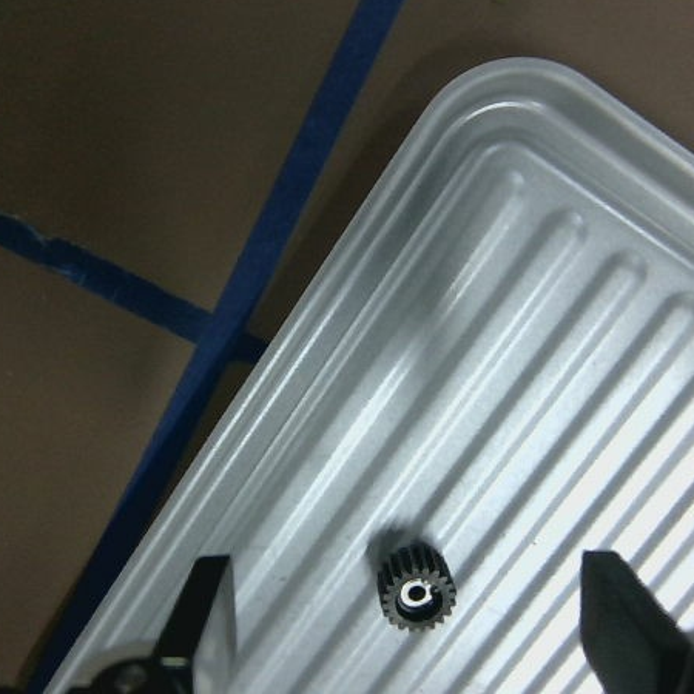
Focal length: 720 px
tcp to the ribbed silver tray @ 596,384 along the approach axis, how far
About 1.7 inches
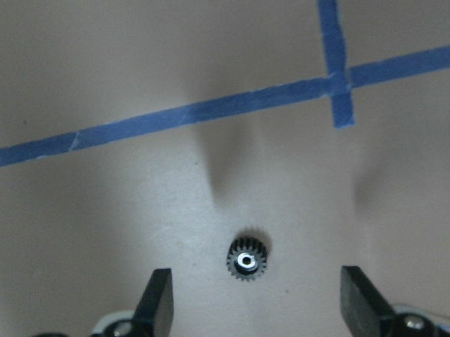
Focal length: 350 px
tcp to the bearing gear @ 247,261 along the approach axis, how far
About 1.3 inches
